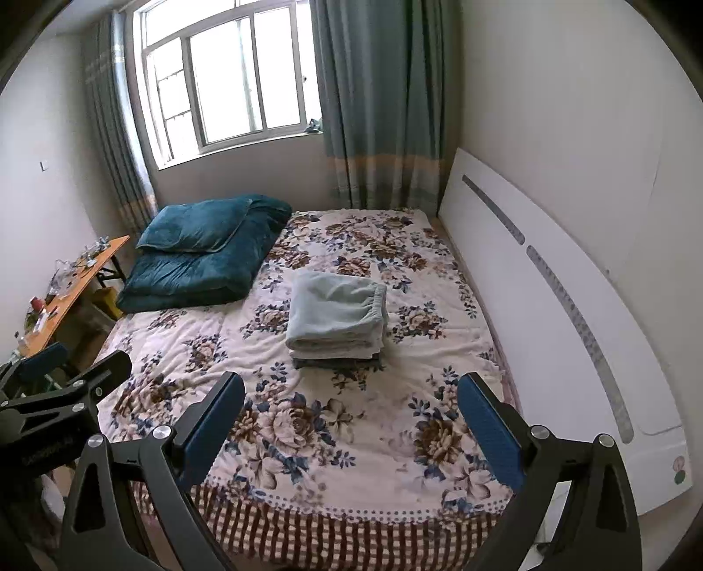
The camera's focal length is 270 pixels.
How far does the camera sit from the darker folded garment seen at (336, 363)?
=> 88 centimetres
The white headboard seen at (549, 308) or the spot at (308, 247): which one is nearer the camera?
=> the white headboard seen at (549, 308)
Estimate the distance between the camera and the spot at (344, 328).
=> 74 centimetres
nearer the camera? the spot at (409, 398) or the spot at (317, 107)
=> the spot at (409, 398)
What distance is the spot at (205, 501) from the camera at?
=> 51 centimetres
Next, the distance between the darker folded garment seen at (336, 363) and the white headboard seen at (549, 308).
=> 71 centimetres
